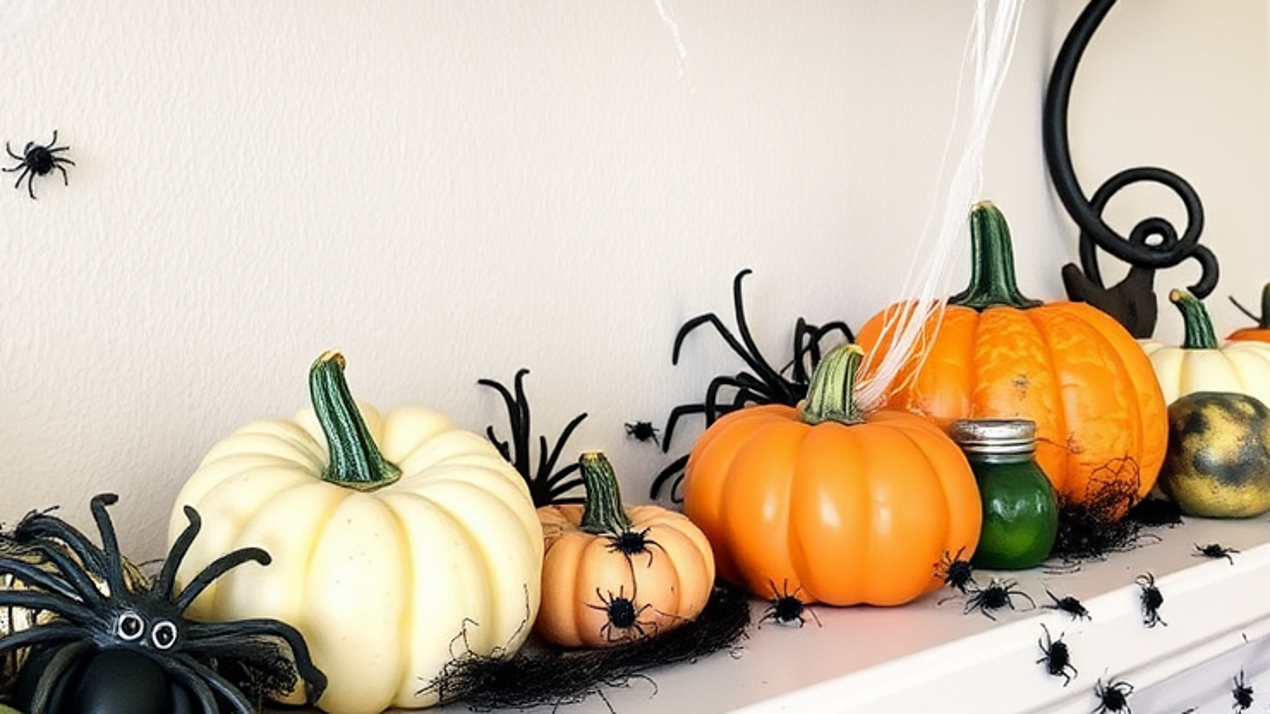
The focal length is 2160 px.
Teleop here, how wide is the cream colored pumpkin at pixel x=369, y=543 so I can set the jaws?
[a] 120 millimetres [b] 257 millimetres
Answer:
[a] 120 millimetres
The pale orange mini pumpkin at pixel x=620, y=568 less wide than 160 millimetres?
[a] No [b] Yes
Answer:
[b] Yes
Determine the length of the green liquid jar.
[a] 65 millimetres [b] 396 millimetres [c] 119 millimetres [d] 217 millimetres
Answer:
[a] 65 millimetres
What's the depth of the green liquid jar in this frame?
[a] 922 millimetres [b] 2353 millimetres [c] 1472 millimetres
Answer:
[a] 922 millimetres
